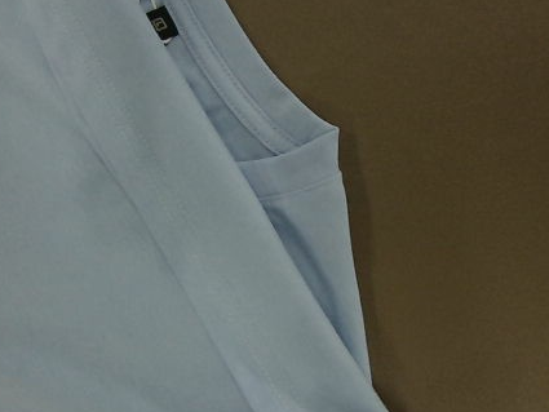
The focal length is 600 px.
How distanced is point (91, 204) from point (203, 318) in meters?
0.07

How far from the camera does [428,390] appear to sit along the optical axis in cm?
25.6

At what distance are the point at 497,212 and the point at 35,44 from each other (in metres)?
0.22

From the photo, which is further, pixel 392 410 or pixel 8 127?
pixel 8 127

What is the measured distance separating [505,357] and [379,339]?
5.2 cm

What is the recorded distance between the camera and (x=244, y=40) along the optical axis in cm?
25.8

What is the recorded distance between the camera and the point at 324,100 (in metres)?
0.25

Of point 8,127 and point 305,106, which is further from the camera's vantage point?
point 8,127

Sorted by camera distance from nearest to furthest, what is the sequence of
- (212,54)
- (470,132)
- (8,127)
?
(470,132) < (212,54) < (8,127)

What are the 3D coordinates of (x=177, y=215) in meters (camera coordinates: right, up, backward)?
(-0.044, -0.004, -0.272)

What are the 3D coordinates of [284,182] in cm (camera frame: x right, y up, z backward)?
(0.5, 1.0, -26.0)

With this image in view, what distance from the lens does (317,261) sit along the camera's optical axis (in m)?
0.26

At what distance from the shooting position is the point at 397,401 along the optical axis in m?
0.26

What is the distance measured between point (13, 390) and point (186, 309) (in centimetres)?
10.0

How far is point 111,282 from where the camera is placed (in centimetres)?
28.3

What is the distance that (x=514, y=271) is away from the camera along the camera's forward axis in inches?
9.58

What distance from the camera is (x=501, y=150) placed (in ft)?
0.79

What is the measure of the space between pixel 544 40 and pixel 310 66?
0.09m

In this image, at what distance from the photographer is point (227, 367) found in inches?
10.78

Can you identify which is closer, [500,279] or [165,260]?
[500,279]

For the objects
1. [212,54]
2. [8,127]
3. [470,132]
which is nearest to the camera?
[470,132]

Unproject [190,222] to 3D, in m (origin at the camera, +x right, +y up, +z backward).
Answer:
(-0.038, -0.007, -0.270)

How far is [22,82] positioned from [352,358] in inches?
7.77
